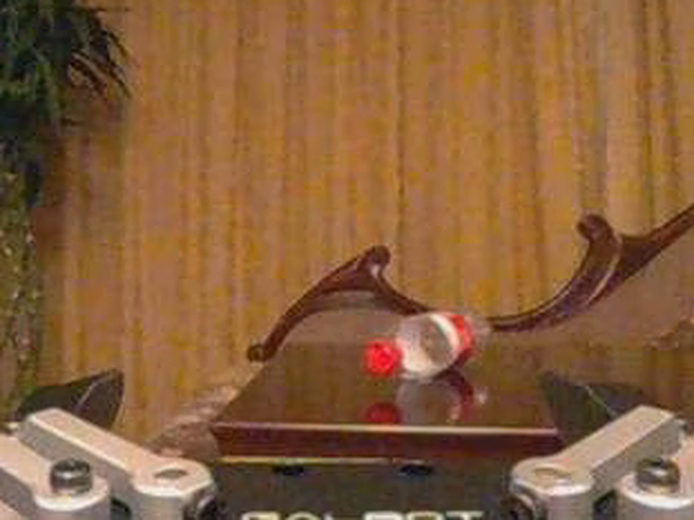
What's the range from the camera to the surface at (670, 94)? 276.0 cm
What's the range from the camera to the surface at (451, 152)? 280.9 cm
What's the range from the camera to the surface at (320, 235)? 284.5 cm
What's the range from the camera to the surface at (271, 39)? 281.0 cm
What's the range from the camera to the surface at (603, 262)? 230.8 cm
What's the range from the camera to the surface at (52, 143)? 272.1 cm
